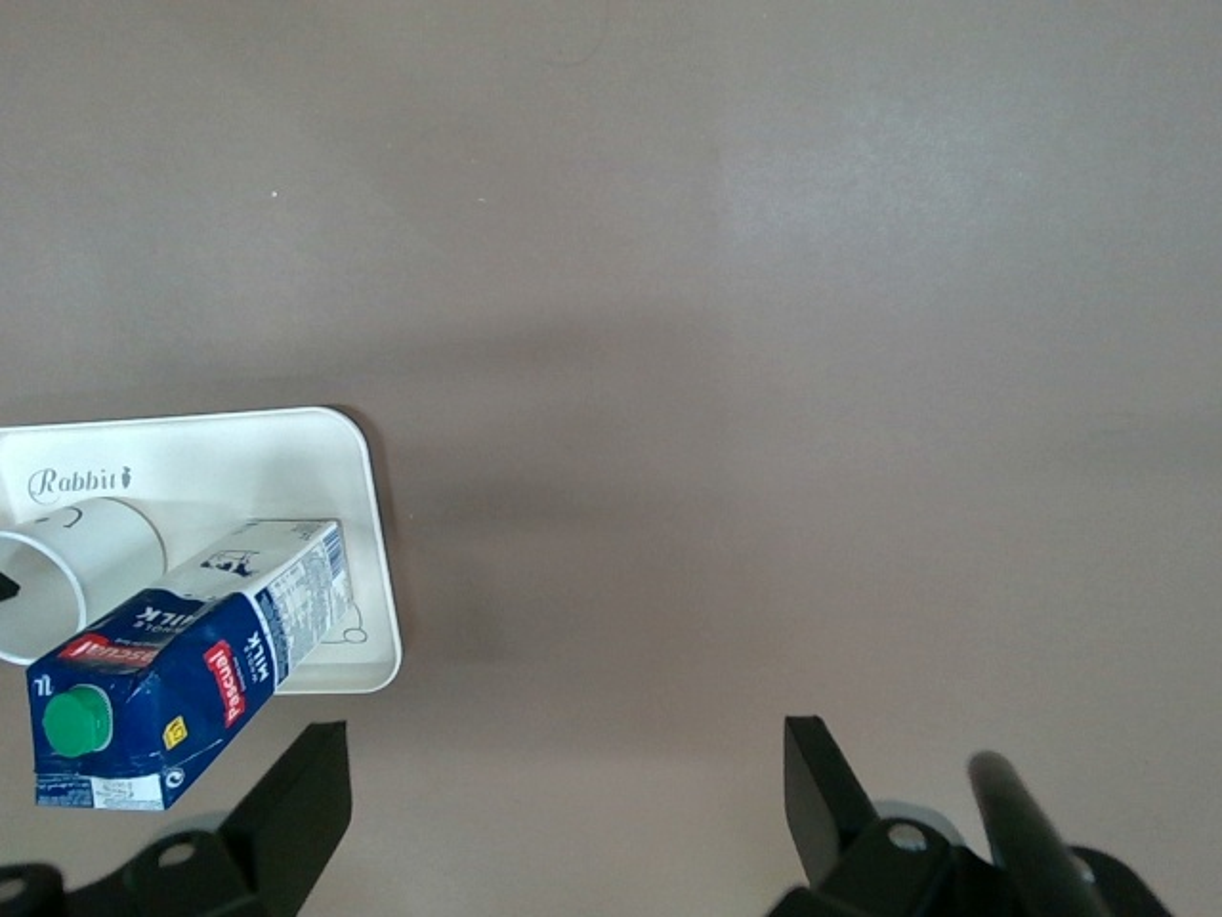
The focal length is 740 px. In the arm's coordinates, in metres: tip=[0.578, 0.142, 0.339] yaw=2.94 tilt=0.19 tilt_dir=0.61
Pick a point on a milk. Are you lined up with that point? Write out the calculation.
Milk: at (182, 669)
Going straight down, the gripper lands at: (660, 423)
Error right in the picture ≈ -0.229 m
Error up in the picture ≈ -0.091 m
Picture right, in the arm's axes = (cos(yaw), sin(yaw)) = (cos(2.94), sin(2.94)) = (-0.980, 0.200)
Picture up, in the arm's axes = (-sin(yaw), cos(yaw)) = (-0.200, -0.980)
Move = error right × picture right + error up × picture up = -0.229 × (-0.980, 0.200) + (-0.091) × (-0.200, -0.980) = (0.243, 0.043) m
Target = tip + move = (0.578, 0.142) + (0.243, 0.043) = (0.821, 0.185) m
Length of the move = √(0.243² + 0.043²) = 0.247 m
Lined up (within 0.02 m)? 0.247 ≥ 0.02, so no
